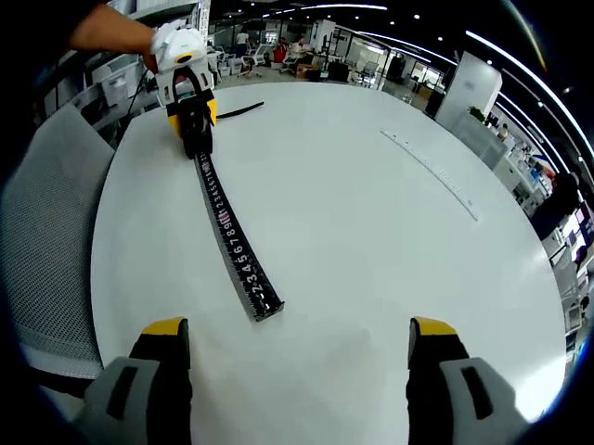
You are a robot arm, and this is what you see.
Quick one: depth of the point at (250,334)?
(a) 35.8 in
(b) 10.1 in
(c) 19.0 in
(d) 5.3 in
d
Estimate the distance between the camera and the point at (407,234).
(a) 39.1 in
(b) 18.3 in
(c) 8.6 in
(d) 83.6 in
c
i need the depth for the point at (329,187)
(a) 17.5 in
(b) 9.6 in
b
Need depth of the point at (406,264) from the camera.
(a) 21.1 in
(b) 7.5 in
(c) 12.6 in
b
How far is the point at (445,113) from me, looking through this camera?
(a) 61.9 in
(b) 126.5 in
b
